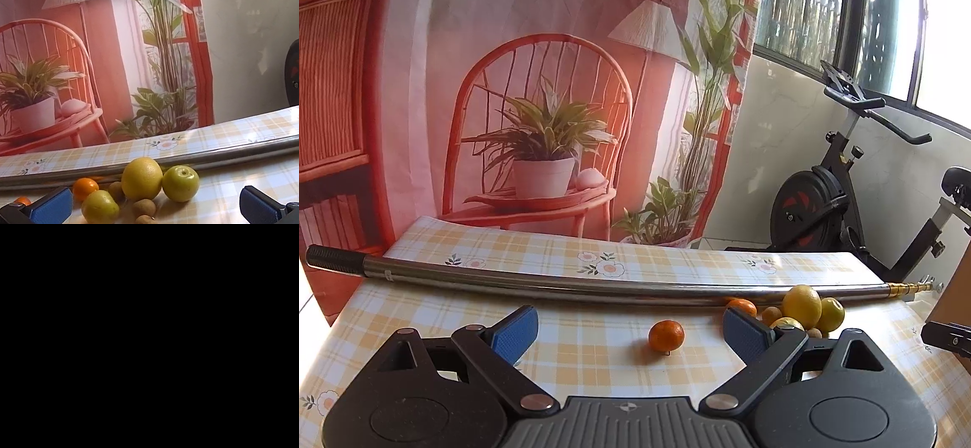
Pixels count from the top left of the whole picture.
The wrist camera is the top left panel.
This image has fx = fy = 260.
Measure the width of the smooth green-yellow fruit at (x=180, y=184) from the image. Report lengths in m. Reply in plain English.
Looks like 0.047 metres.
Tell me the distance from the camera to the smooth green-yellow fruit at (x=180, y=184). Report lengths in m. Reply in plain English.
Depth: 0.307 metres.
